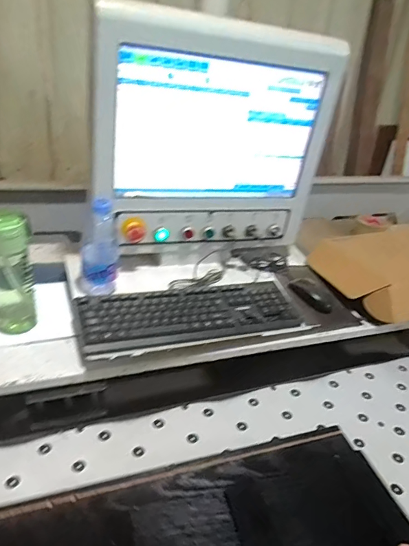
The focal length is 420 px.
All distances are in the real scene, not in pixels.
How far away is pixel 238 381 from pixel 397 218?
3.431 ft

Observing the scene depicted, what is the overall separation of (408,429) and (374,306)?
0.258m

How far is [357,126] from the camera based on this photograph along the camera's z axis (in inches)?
79.76

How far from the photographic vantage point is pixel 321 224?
1.345m

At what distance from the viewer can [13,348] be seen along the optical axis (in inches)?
29.53

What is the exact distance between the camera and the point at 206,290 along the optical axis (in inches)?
34.54

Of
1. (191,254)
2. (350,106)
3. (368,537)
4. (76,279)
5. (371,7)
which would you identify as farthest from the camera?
(350,106)

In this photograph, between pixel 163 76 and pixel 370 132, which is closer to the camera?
pixel 163 76

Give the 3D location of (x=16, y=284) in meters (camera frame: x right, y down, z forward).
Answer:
(-0.346, 0.021, 0.781)

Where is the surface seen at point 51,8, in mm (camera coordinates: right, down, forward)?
(-564, -970, 1596)

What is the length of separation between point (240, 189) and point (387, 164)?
144.2cm

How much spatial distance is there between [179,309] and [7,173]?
1353 mm

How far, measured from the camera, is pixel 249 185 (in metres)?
0.922

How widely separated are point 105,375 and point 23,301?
22.1cm

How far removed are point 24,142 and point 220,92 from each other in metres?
1.267

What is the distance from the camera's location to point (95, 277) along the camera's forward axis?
0.813 m

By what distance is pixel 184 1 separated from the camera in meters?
1.621

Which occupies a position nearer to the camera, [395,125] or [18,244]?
[18,244]

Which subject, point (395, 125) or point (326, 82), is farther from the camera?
point (395, 125)

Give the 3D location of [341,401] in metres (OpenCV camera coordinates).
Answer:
(0.287, 0.270, 0.878)

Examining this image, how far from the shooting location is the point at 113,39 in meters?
0.683

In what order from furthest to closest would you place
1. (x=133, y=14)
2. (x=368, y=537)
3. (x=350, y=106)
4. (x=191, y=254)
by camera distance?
(x=350, y=106), (x=191, y=254), (x=133, y=14), (x=368, y=537)

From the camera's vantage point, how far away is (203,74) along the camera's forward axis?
0.767 meters
